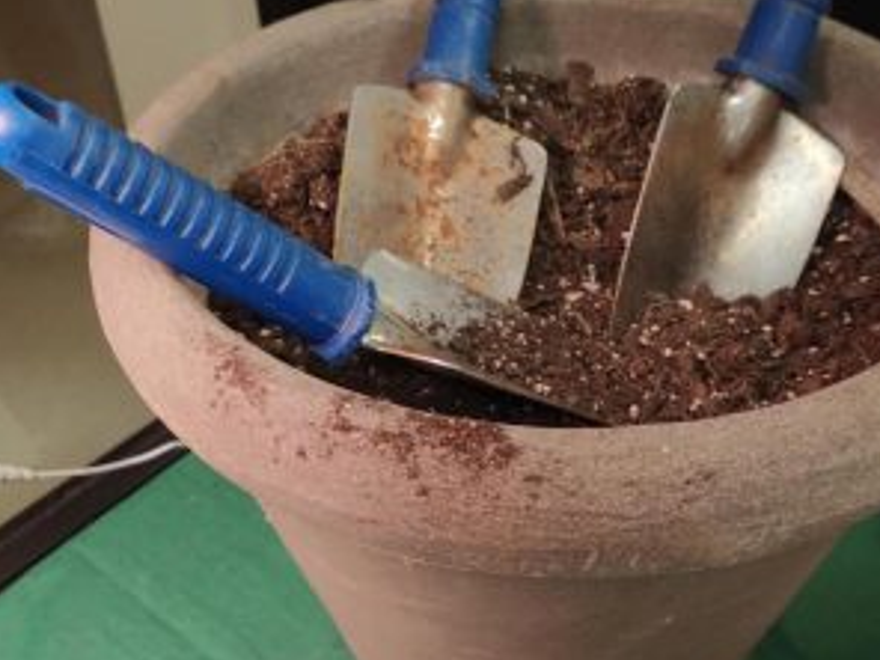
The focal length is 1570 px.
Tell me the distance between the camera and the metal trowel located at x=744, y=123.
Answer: approximately 0.590 m
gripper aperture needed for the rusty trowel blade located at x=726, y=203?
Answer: approximately 0.077 m
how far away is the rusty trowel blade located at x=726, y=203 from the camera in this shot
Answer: approximately 0.599 m
